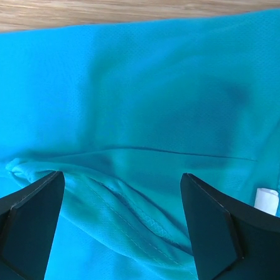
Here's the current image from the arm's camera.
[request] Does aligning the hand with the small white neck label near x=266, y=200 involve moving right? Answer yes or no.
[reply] Yes.
